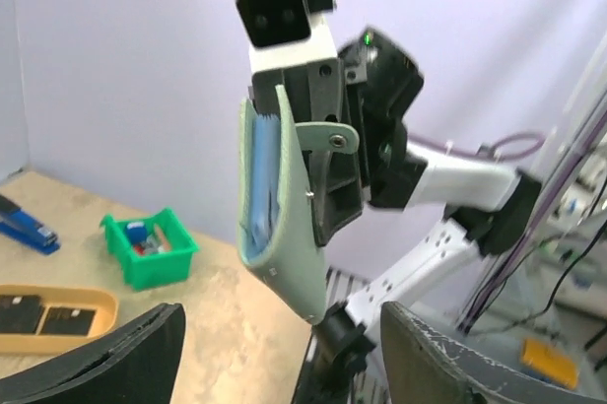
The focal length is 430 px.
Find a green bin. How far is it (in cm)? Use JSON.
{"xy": [150, 270], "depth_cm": 71.8}
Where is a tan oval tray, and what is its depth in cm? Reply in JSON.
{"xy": [80, 298], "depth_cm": 66.1}
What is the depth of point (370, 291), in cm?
60.4
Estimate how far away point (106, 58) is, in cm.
80.0
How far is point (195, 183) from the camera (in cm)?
89.0
